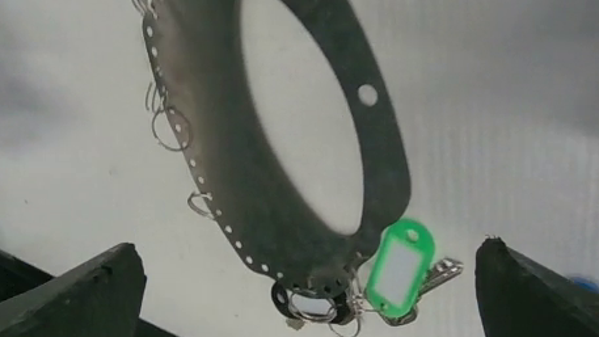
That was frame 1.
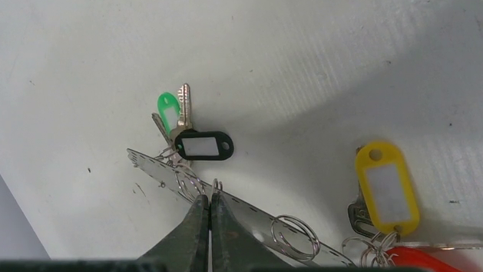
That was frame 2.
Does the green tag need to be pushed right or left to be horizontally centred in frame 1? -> left
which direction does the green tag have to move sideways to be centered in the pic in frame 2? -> right
